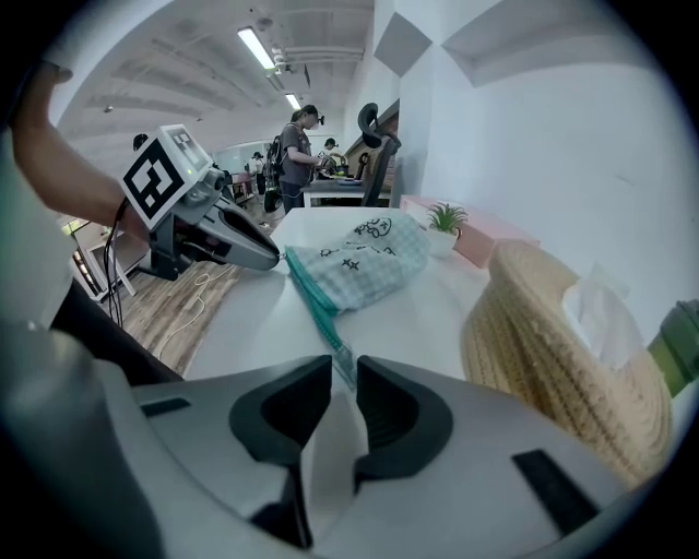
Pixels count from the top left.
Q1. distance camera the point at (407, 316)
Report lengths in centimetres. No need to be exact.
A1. That's 16 centimetres.

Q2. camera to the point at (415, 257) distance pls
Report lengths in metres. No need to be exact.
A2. It's 0.19 metres away.

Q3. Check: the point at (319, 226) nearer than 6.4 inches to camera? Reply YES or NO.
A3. NO

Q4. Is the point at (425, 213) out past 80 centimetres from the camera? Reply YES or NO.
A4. NO

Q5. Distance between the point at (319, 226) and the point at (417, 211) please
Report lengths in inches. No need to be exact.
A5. I get 10 inches.

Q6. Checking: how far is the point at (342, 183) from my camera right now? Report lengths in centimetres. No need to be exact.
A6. Looks like 142 centimetres.

